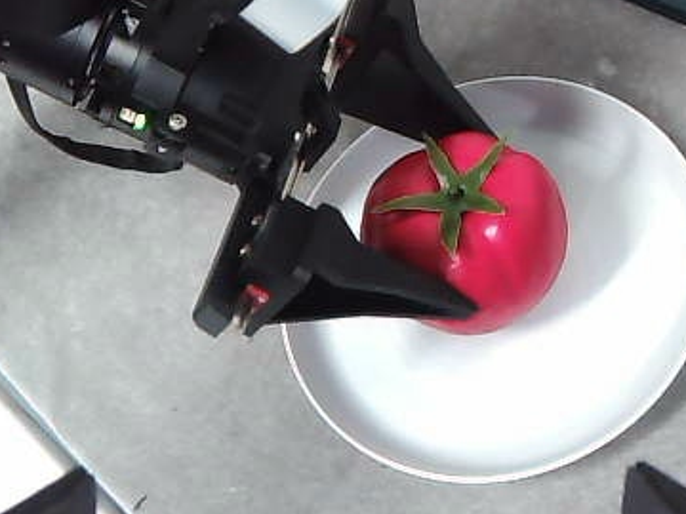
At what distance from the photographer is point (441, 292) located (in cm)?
30.6

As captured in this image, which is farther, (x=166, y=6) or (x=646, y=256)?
(x=646, y=256)

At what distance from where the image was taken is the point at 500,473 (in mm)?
330

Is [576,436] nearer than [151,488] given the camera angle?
Yes

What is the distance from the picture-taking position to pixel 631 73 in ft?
1.278

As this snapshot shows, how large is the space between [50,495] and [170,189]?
374mm

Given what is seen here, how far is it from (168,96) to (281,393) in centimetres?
17.6

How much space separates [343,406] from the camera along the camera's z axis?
0.370 m

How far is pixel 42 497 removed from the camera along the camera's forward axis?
4.33 inches

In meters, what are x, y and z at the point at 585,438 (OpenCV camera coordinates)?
(0.092, 0.069, 0.324)

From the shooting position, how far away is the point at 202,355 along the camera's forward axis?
0.422 meters

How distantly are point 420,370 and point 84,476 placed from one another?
0.851 ft

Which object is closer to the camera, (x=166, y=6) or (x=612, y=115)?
(x=166, y=6)

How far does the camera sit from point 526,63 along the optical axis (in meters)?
0.414

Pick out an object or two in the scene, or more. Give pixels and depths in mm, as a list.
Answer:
- red tomato (507,242): 305 mm
- white plate (591,375): 339 mm

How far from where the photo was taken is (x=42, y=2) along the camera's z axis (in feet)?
0.793

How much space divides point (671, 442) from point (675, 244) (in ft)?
0.260

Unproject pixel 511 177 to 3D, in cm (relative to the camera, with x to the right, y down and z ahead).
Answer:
(6.1, -2.9, 31.1)
